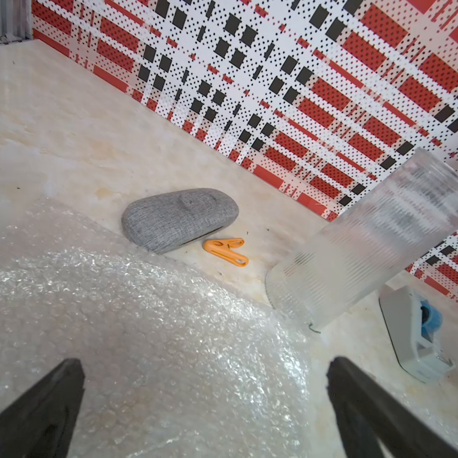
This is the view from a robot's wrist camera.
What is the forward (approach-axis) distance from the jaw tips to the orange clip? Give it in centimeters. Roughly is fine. About 20 cm.
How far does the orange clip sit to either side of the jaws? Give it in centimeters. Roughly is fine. Estimate: 2 cm right.
